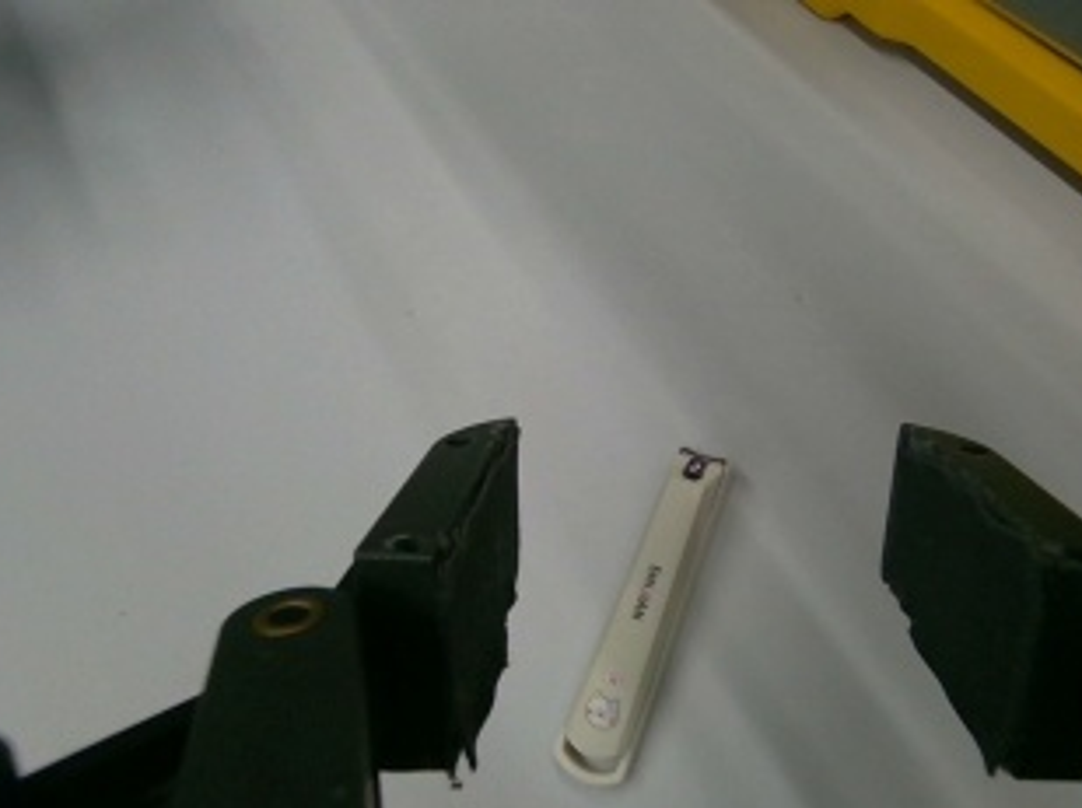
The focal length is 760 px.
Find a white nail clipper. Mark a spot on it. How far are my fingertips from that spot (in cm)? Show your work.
Where the fingertips would meet: pixel (689, 463), depth ≈ 11.2 cm
White nail clipper: pixel (649, 613), depth ≈ 15.9 cm
Forward = object depth - fingertip depth = 15.9 - 11.2 = 4.7 cm
Right of the fingertips ≈ -0.5 cm
Down from the fingertips ≈ 3.4 cm
Distance = √(forward² + right² + down²) = √(4.7² + (-0.5)² + 3.4²) = 5.8 cm
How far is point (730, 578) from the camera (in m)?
0.168
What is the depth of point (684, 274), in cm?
20.5
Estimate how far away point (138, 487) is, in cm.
20.2
